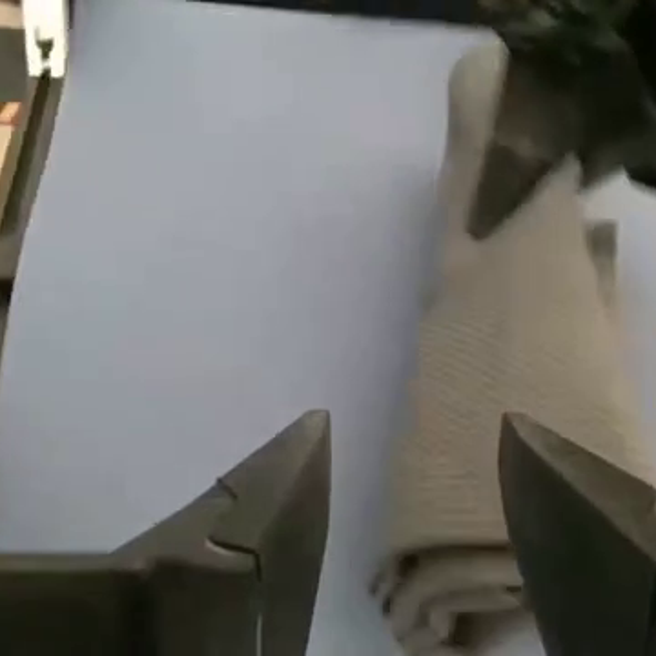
range to the towel at pixel column 520, row 338 from gripper tips: 9 cm
